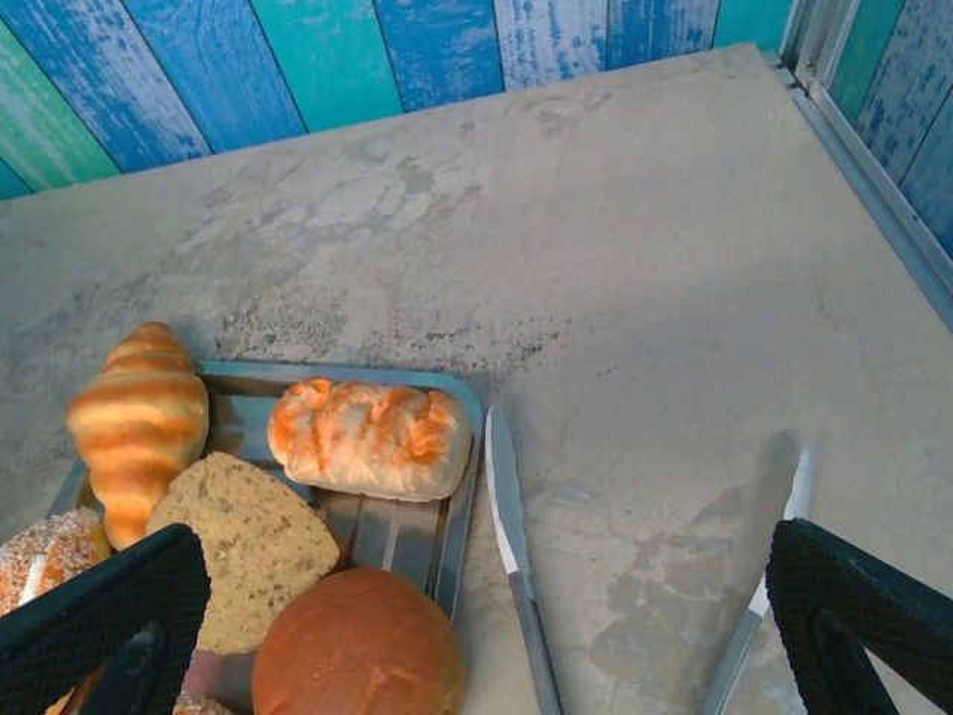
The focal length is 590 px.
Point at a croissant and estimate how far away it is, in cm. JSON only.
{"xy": [137, 423], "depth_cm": 33.5}
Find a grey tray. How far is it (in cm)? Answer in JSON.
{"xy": [408, 539], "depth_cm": 32.1}
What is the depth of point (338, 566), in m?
0.301
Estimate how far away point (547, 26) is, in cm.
49.3
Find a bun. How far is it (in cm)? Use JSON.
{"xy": [362, 644], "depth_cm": 24.3}
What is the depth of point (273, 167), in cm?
51.7
